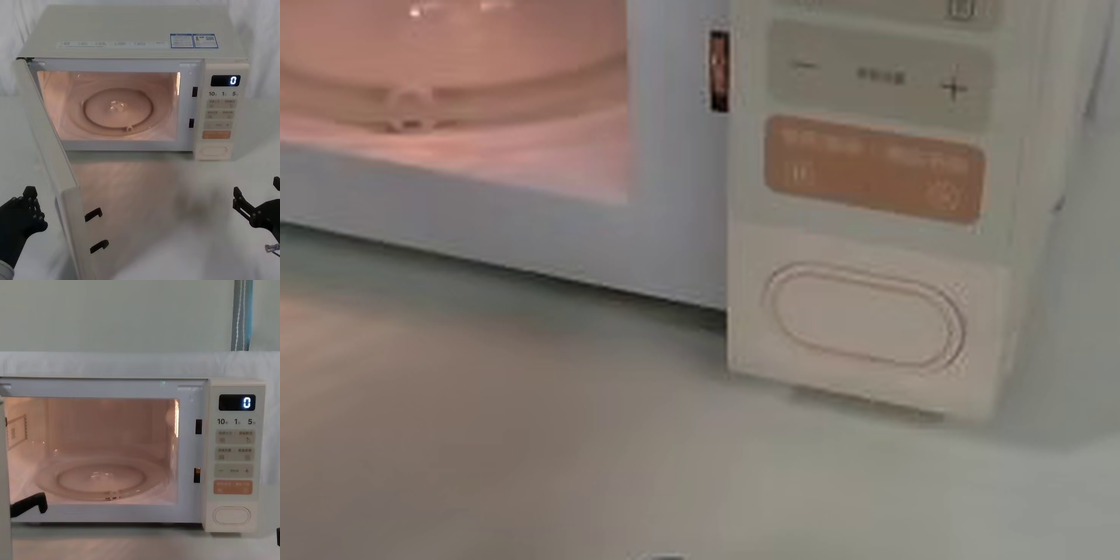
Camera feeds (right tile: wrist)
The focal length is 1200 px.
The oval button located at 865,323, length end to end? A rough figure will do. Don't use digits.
Six centimetres.
